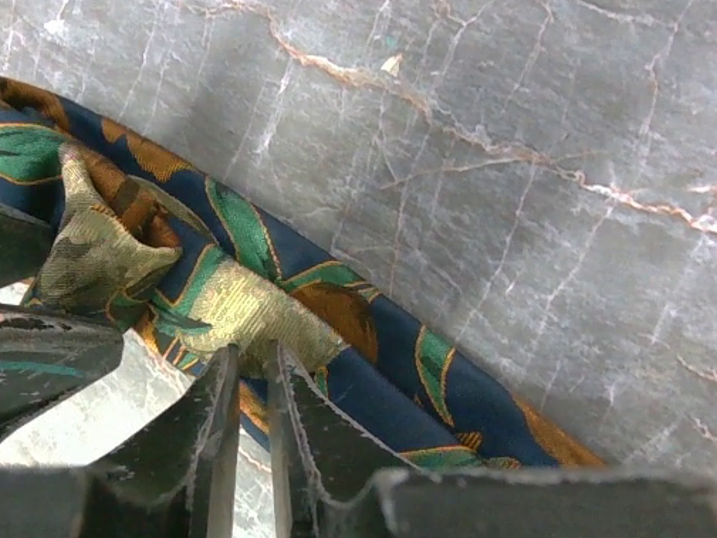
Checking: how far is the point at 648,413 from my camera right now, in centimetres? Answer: 13.3
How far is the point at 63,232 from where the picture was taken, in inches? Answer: 5.0
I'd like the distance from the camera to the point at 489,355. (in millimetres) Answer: 142
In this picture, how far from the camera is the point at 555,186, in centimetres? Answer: 13.6
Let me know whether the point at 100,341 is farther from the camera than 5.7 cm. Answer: Yep.
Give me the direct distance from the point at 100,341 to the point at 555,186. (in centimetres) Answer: 10.0
